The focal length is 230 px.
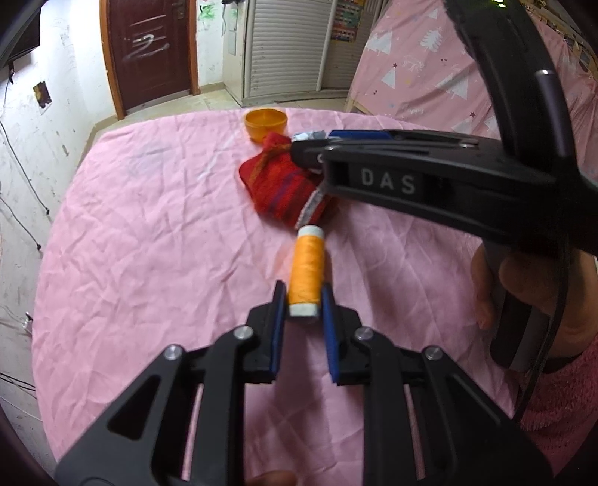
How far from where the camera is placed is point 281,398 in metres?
0.094

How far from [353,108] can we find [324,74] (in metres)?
0.658

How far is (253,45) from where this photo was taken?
4.167ft

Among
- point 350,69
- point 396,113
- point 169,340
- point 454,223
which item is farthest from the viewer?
point 350,69

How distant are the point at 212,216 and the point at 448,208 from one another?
0.458 feet

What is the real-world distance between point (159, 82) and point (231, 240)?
2446 millimetres

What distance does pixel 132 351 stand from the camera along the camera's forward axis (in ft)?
0.295

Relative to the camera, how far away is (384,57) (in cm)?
111.7

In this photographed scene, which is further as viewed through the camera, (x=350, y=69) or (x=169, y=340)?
(x=350, y=69)

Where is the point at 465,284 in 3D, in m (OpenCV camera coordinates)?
(0.130, 0.038, 0.147)

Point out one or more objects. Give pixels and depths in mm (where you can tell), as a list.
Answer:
- orange thread spool (307, 269)
- red knitted cloth (282, 190): 146 mm

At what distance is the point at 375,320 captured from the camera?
0.124m

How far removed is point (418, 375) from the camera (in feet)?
0.202

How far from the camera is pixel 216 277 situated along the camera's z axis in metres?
0.126

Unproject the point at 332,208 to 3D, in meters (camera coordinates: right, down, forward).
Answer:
(0.022, -0.020, 0.168)

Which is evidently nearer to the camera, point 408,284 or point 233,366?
point 233,366

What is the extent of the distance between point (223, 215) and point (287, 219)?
0.147 ft

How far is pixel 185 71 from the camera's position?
159.5 cm
